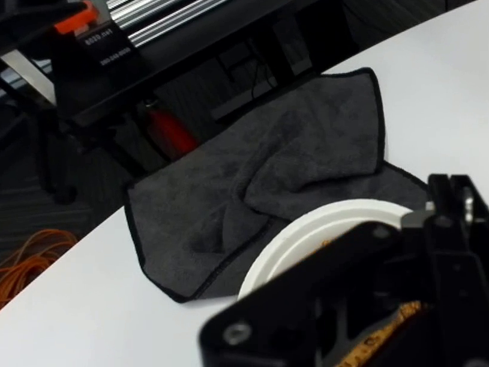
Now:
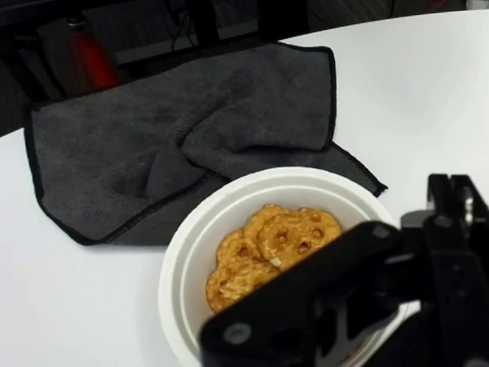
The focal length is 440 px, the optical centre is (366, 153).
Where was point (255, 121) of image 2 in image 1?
[306, 158]
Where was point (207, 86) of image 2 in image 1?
[264, 133]
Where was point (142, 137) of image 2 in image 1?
[216, 194]
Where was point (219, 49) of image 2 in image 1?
[296, 84]
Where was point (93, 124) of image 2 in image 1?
[176, 190]
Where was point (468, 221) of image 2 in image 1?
on the gripper
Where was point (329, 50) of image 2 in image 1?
[369, 69]
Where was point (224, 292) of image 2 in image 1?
hidden
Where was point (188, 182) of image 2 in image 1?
[255, 229]
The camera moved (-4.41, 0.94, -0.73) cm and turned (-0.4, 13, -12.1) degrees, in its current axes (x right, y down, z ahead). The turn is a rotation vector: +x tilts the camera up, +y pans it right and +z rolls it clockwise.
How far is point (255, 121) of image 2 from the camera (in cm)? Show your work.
Match in image 1: (306, 158)
Lens distortion: small
Corrected for the turn = (306, 158) rotated by (0.4, -13, 12.1) degrees = (201, 131)
Shift in x = 201 - 255 = -54 px
Pixels from centre = 201 - 366 = -165 px
Depth = (focal length × move right - pixels from centre × move ahead) / shift = (440 × (-4.41) - (-165) × (-0.73)) / (-54) = (-1940.4 - 120.45) / (-54) = -2060.85 / (-54) = 38.2 cm
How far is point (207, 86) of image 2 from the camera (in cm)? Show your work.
Match in image 1: (264, 133)
Lens distortion: small
Corrected for the turn = (264, 133) rotated by (0.4, -13, 12.1) degrees = (159, 94)
Shift in x = 159 - 207 = -48 px
Pixels from centre = 159 - 366 = -207 px
Depth = (focal length × move right - pixels from centre × move ahead) / shift = (440 × (-4.41) - (-207) × (-0.73)) / (-48) = (-1940.4 - 151.11) / (-48) = -2091.51 / (-48) = 43.6 cm
